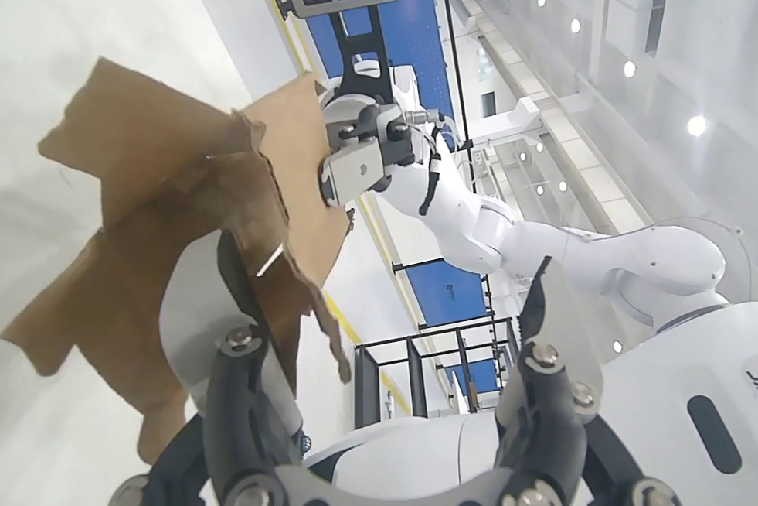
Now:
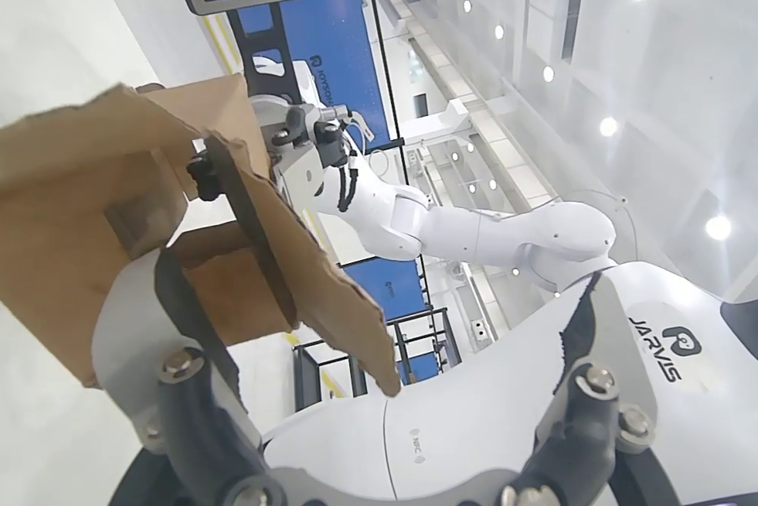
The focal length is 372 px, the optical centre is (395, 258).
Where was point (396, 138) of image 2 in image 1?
[466, 140]
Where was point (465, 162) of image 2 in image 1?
[533, 162]
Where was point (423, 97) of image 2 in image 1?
[491, 95]
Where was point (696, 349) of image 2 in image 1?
out of view
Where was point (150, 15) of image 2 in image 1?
[233, 25]
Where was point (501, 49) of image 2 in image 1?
[577, 44]
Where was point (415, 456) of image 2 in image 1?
hidden
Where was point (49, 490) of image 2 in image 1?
out of view
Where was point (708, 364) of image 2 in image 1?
out of view
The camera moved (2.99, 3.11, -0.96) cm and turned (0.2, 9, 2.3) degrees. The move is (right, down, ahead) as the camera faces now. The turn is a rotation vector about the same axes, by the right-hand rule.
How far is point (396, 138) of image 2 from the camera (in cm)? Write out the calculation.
Match in image 1: (466, 140)
Lens distortion: small
With the camera's turn undone = (466, 140) rotated by (-0.2, -9, -2.3) degrees = (402, 142)
Parallax in x = 402 − 396 = 6 px, too small to triangulate
Depth ≈ 332.7 cm
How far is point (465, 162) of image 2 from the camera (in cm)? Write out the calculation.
Match in image 1: (533, 162)
Lens distortion: small
With the camera's turn undone = (533, 162) rotated by (-0.2, -9, -2.3) degrees = (466, 163)
Parallax in x = 466 − 465 = 1 px, too small to triangulate
Depth ≈ 640.2 cm
